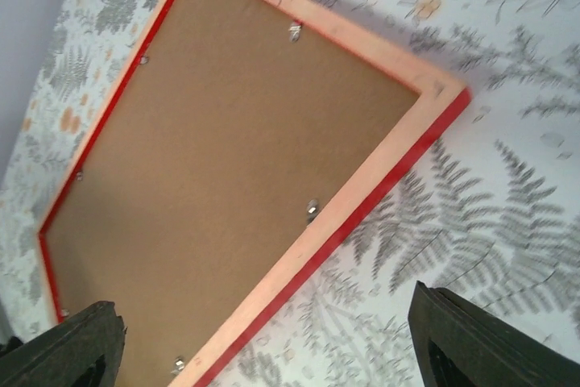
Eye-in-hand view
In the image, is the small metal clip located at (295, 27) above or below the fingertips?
above
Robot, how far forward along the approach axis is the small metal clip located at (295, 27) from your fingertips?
~0.220 m
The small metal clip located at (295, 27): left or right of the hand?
right
